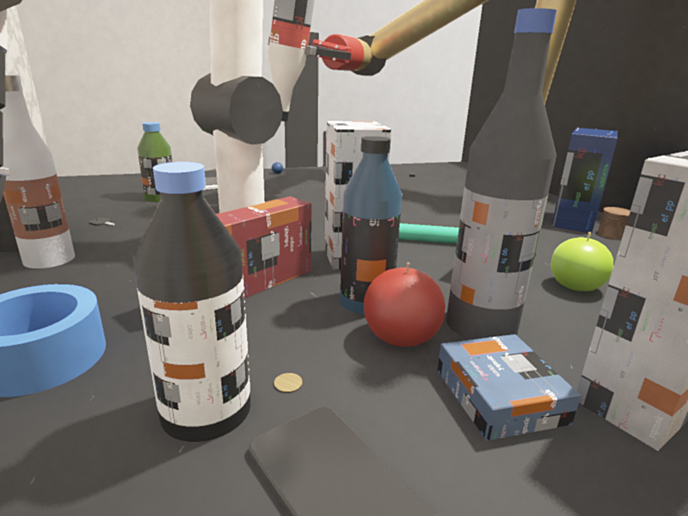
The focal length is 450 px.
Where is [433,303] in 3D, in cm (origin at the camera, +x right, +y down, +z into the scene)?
(8.2, 4.2, 41.5)

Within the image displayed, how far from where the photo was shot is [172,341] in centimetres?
29.4

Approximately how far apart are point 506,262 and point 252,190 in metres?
0.352

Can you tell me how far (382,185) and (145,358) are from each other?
0.914ft

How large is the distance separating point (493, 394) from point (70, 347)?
0.345 meters

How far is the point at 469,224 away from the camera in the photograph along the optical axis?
428 mm

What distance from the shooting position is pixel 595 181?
0.747 metres

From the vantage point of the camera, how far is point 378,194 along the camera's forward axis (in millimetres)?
450

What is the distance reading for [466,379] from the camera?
360 mm

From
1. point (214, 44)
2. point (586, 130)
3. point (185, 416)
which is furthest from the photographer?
point (586, 130)

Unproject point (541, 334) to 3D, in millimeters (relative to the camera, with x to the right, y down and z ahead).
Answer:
(208, 81, 475)

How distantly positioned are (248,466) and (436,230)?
479 mm

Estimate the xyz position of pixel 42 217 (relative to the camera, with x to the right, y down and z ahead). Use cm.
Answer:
(-37.6, -5.1, 56.3)

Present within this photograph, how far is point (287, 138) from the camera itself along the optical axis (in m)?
2.659

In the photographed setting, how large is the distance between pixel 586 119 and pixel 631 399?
2.423 ft

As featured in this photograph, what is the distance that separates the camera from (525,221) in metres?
0.406

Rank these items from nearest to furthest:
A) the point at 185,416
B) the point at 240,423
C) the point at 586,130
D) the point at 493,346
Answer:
the point at 185,416, the point at 240,423, the point at 493,346, the point at 586,130

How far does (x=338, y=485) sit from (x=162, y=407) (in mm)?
138

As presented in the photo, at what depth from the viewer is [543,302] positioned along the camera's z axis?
21.33 inches

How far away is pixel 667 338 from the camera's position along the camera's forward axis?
0.312 m

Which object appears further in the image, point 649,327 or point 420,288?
point 420,288

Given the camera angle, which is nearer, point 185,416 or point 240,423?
point 185,416
